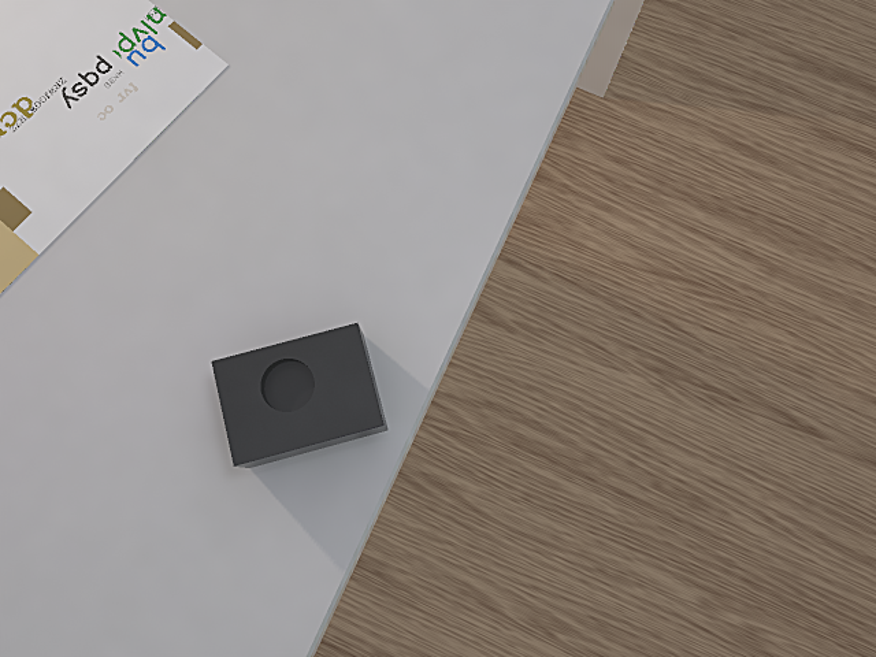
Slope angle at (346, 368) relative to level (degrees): 0 degrees
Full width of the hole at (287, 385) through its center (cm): 2.7 cm
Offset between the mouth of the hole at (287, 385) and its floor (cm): 0.9 cm
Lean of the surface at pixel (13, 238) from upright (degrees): 90 degrees
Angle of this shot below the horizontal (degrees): 78 degrees
